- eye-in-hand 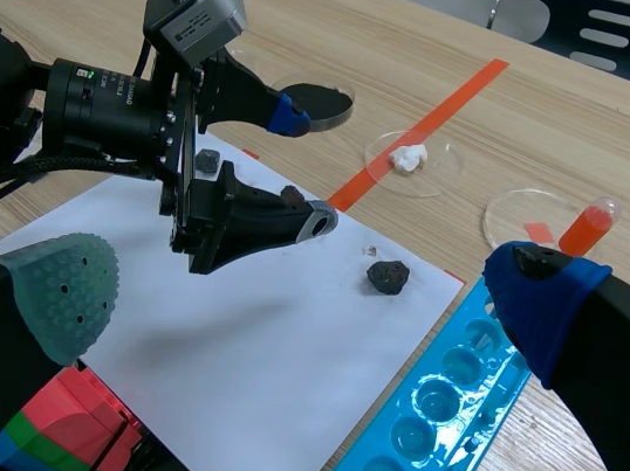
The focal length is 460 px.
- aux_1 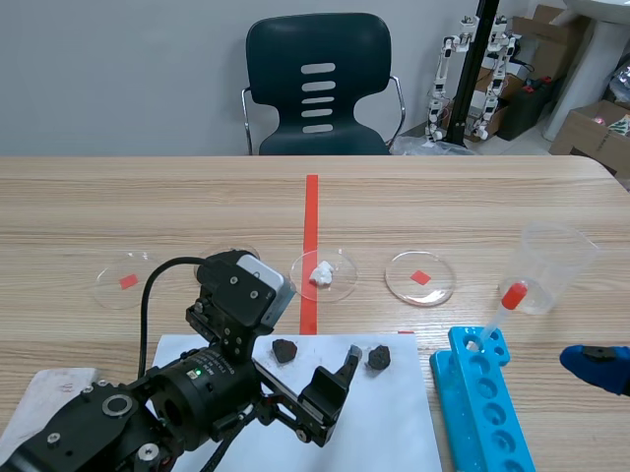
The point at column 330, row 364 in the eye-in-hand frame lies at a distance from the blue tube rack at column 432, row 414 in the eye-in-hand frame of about 0.073 metres.
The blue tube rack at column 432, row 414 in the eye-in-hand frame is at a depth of 0.264 metres.
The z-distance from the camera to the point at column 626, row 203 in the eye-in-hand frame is 0.392 metres.
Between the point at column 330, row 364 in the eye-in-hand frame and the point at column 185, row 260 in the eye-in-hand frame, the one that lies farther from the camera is the point at column 185, row 260 in the eye-in-hand frame.
